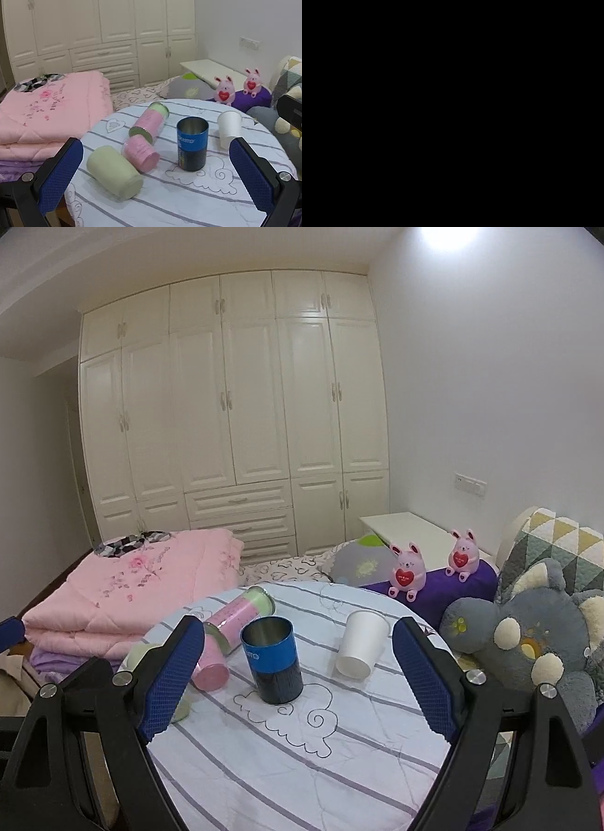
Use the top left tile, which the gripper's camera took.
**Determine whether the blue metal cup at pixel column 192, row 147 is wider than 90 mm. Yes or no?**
No.

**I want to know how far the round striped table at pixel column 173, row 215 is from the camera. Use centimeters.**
Approx. 25.8 cm.

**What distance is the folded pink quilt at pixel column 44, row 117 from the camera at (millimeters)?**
Approx. 850 mm.

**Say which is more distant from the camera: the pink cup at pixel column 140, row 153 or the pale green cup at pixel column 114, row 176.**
The pink cup.

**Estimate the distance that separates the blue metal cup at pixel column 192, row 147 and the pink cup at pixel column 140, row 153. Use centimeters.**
Approx. 10.9 cm.

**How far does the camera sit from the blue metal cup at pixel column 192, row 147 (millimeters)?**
Approx. 326 mm.

